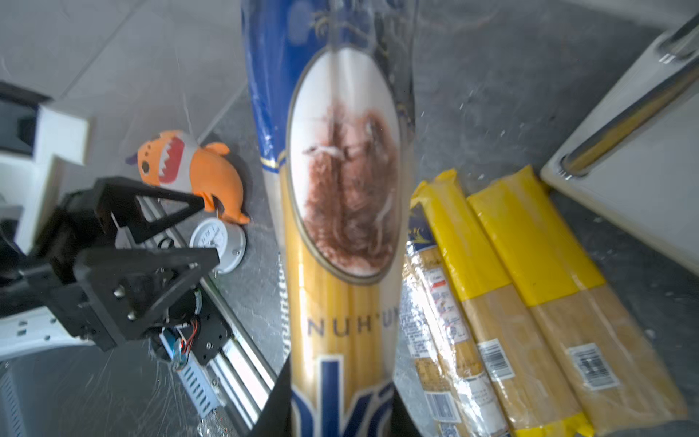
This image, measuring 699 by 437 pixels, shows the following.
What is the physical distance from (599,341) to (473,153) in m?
0.246

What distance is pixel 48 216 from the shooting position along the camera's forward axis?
0.567 feet

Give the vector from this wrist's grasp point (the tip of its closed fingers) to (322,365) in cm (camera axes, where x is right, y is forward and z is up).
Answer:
(-0.2, -3.9, 1.9)

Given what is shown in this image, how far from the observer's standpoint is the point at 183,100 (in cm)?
54.3

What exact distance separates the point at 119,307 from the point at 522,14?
0.614 meters

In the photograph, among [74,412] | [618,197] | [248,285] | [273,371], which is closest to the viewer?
[618,197]

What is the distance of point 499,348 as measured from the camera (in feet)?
0.911

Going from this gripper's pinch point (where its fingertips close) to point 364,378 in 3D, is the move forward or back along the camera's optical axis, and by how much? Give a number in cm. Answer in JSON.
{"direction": "back", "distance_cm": 3.8}

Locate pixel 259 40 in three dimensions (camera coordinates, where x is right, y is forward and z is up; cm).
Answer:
(-1.9, 6.1, 4.1)

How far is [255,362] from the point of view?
1.266 feet

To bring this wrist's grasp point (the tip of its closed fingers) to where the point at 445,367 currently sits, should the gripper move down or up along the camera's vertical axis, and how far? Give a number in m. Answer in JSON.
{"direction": "down", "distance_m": 0.111}

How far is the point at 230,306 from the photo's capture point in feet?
1.389

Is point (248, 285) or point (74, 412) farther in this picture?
point (74, 412)

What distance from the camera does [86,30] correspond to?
389mm

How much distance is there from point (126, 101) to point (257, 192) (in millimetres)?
310

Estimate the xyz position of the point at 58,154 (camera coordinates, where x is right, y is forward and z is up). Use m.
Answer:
(-0.175, 0.155, 0.038)

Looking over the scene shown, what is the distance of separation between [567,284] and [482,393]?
147 mm

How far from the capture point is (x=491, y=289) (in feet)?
0.962

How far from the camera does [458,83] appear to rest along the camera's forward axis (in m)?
0.395

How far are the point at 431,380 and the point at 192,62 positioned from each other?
0.677 meters

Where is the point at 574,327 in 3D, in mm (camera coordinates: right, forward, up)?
(258, 263, -110)

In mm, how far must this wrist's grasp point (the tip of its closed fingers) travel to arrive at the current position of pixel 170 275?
156

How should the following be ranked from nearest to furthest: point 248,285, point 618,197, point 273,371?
1. point 618,197
2. point 273,371
3. point 248,285

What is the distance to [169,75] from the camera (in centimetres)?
50.0

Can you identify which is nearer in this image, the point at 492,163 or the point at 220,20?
the point at 492,163

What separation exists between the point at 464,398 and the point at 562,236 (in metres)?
0.205

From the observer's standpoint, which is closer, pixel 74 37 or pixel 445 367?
pixel 445 367
